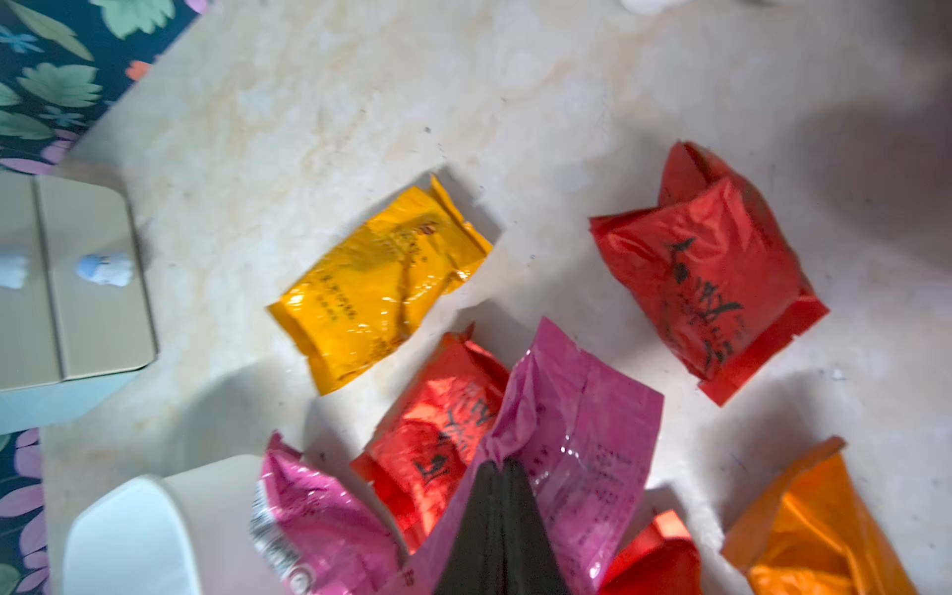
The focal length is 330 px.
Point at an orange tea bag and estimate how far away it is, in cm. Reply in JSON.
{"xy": [804, 542], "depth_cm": 10.9}
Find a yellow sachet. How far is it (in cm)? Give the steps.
Pixel: (358, 304)
Edges: (301, 350), (462, 218)
Size in pixels = √((462 − 301)² + (350 − 218)²) = 208 px
Actual size ≈ 10.1 cm
Distance from the camera = focal length × actual size / size in pixels = 330 × 10.1 / 208 = 16.0 cm
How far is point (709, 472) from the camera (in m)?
0.142
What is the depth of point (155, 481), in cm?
18.3
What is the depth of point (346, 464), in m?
0.217
